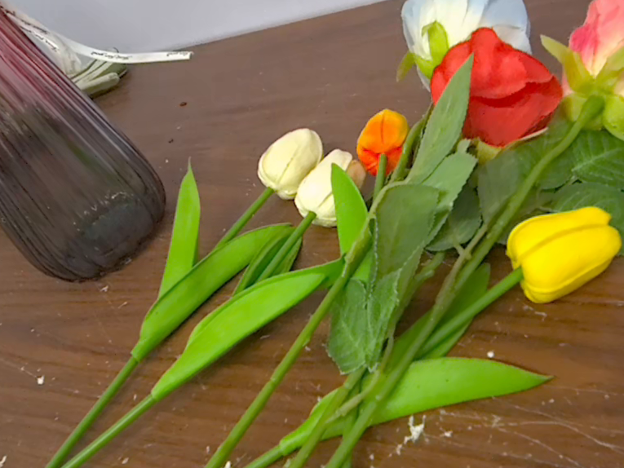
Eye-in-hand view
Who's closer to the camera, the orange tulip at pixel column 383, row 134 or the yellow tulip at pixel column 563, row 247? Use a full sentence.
Of the orange tulip at pixel column 383, row 134 and the yellow tulip at pixel column 563, row 247, nearest the camera position is the yellow tulip.
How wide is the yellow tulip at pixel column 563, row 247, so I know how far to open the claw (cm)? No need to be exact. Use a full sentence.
The true width of the yellow tulip at pixel column 563, row 247 is 4 cm.
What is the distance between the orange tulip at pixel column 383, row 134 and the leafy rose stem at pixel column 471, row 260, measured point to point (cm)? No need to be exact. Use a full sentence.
The 3D distance between the orange tulip at pixel column 383, row 134 and the leafy rose stem at pixel column 471, row 260 comes to 11 cm.
